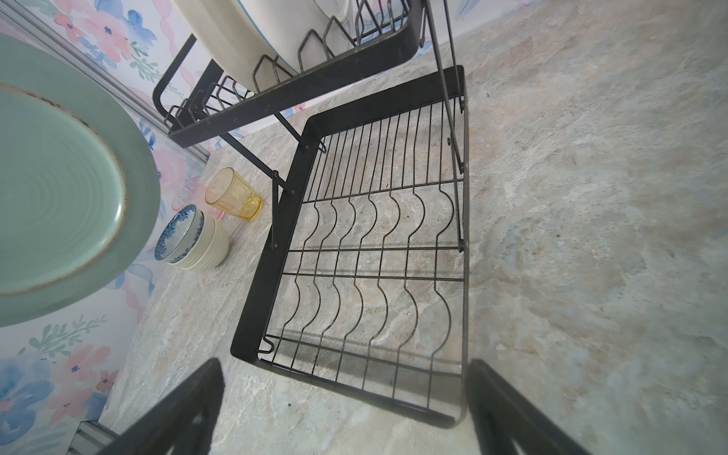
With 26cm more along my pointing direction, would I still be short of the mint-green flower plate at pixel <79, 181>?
no

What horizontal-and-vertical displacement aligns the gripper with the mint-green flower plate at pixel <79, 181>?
left: 19.6cm, then up: 3.1cm

